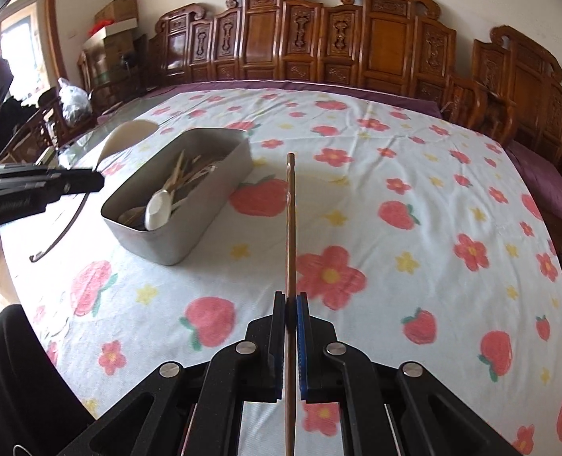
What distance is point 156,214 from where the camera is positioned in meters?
0.234

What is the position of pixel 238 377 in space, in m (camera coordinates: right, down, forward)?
(-0.014, 0.046, 0.065)

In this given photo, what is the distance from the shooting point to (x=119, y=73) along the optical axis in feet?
4.154

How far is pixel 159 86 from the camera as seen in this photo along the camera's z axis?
60.00 inches

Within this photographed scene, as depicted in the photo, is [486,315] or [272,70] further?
[272,70]

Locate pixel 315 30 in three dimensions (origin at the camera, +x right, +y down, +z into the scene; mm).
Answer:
(167, -1047, 976)

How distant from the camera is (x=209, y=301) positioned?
0.210 m

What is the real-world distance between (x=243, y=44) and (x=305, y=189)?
137.8 centimetres

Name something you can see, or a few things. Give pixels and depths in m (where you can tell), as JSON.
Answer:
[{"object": "single brown chopstick", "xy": [290, 210]}, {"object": "white spoon", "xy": [158, 210], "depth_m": 0.237}]

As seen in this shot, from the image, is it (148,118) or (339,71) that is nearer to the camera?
(148,118)

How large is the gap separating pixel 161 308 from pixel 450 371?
268mm

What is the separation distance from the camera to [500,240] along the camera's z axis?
232mm

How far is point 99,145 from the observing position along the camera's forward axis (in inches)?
21.22

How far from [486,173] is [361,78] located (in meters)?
0.954

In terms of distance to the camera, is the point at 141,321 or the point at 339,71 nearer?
the point at 141,321

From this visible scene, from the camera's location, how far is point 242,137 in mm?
331

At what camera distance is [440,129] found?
46.5 centimetres

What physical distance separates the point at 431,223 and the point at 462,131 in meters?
0.435
